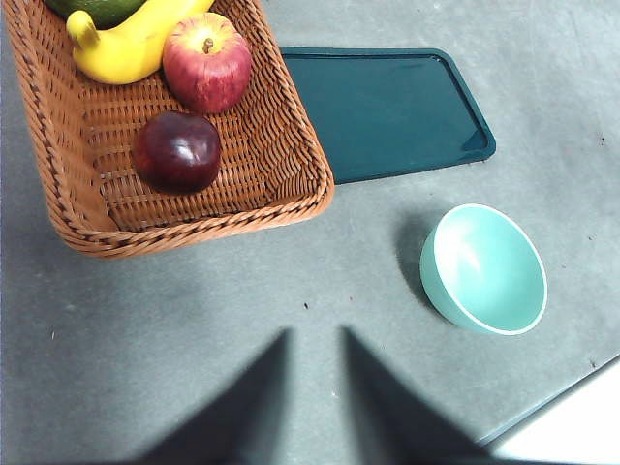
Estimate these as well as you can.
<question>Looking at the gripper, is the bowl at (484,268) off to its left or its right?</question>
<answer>Right.</answer>
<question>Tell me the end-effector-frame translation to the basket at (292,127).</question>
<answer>0.9 inches to the left, 1.0 inches up, 10.5 inches forward.</answer>
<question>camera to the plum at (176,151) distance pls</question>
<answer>11.9 inches.</answer>
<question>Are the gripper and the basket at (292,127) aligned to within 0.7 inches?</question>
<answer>No.</answer>
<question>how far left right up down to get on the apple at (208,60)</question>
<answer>3.3 inches to the left, 3.0 inches up.</answer>
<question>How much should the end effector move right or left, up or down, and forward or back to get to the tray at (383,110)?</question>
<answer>2.8 inches to the right, 1.1 inches up, 15.9 inches forward.</answer>
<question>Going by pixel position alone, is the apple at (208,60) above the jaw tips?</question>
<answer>Yes.</answer>
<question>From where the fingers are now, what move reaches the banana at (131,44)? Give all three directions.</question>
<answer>5.5 inches to the left, 3.5 inches up, 10.1 inches forward.</answer>
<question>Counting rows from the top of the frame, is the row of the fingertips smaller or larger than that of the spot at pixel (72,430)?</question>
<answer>Smaller.</answer>
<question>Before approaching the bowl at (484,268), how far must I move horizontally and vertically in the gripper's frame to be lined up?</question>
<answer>6.8 inches to the right, 4.9 inches down.</answer>
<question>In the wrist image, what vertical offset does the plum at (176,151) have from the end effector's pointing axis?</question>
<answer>0.7 inches up.</answer>
